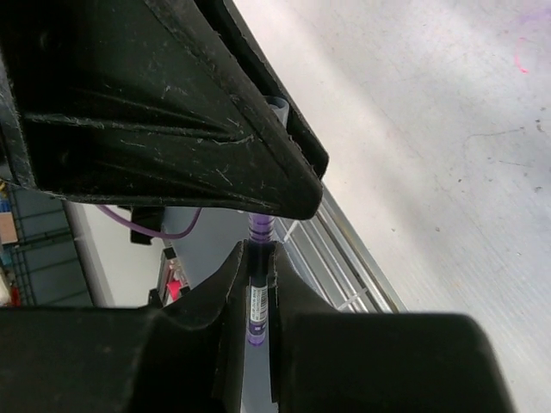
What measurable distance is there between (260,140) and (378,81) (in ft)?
0.613

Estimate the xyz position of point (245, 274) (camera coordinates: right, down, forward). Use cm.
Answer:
(-1.2, 2.4, 13.1)

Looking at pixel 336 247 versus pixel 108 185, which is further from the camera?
pixel 336 247

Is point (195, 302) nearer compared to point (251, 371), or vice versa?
point (195, 302)

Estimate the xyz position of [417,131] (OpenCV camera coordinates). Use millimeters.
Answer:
(96, -55, 227)

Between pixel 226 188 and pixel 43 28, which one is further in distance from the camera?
pixel 226 188

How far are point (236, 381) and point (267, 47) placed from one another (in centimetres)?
31.7

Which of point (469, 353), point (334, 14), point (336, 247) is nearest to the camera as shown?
point (469, 353)

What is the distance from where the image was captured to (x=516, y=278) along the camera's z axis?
0.197 metres

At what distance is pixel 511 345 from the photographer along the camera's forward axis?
0.209 m

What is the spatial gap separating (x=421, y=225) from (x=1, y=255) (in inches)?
98.66

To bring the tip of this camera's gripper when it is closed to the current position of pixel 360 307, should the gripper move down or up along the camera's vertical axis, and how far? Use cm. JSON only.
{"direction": "down", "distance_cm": 7.6}

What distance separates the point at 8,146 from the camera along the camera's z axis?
0.081 metres

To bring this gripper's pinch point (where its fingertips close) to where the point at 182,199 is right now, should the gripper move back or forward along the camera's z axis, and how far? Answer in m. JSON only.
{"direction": "back", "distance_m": 0.048}

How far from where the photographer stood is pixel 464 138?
0.203m

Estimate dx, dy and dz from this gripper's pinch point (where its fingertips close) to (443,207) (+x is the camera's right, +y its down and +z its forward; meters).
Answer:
(0.119, -0.019, 0.076)

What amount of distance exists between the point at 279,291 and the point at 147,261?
7.796 ft

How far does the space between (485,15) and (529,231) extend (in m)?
0.120

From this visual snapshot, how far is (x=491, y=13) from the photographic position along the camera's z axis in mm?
176

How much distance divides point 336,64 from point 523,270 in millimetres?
196

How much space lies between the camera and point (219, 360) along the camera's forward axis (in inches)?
3.00

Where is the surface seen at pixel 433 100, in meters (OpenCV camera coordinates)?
(0.100, -0.071, 0.213)

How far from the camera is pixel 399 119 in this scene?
0.236 metres

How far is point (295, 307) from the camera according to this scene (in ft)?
0.260

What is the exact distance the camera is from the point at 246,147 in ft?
0.303

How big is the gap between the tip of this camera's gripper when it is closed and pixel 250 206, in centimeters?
4.7

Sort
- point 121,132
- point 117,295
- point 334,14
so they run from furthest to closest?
point 117,295, point 334,14, point 121,132
